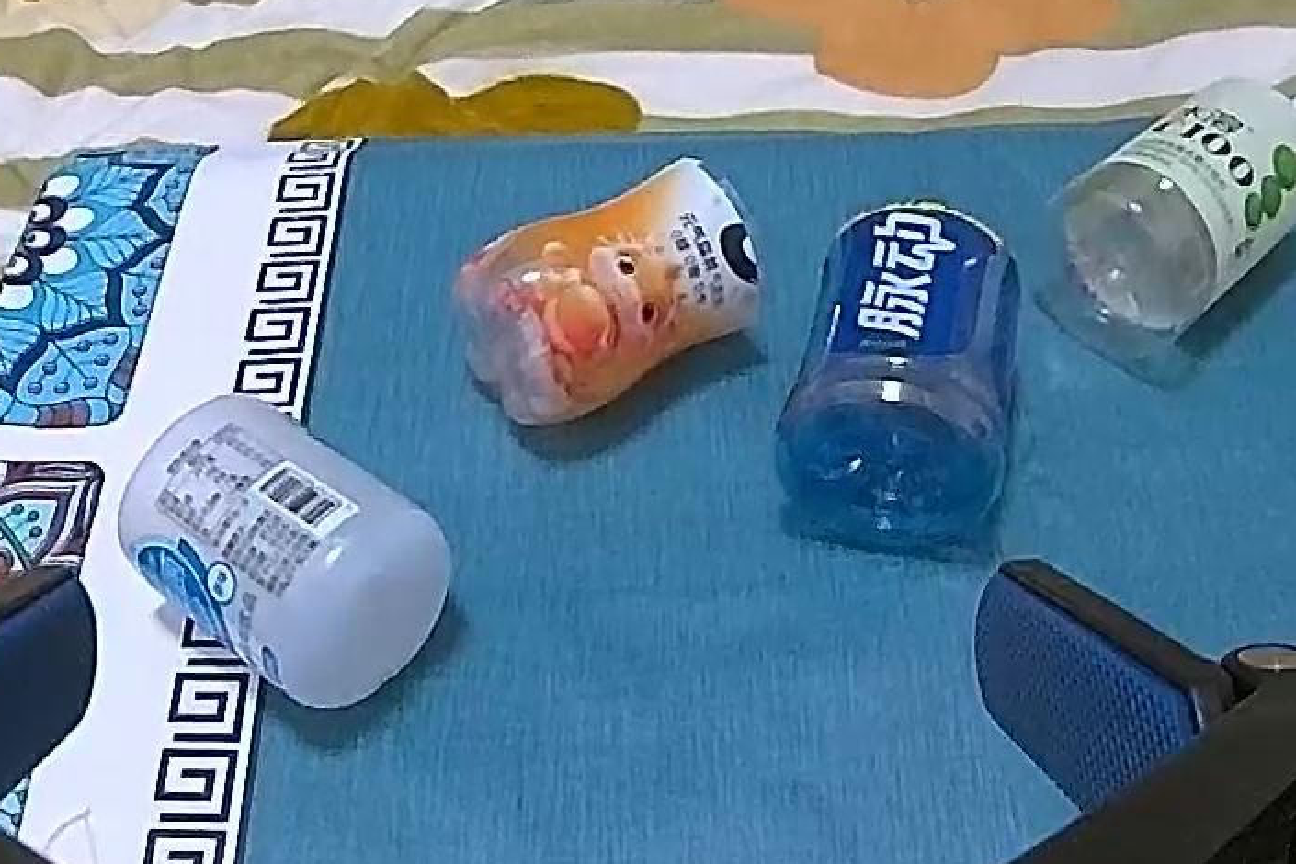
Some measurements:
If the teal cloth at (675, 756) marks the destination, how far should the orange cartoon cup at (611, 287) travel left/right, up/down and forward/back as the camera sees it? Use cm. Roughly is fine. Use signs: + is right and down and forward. (1, 12, -6)
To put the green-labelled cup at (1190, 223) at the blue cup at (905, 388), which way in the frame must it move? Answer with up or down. down
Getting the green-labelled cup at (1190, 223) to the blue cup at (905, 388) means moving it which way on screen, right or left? left
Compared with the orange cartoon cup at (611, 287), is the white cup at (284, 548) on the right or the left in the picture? left
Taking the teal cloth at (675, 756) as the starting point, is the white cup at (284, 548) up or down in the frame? up
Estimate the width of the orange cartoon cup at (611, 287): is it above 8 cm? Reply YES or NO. NO.
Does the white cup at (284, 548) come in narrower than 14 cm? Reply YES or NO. YES.
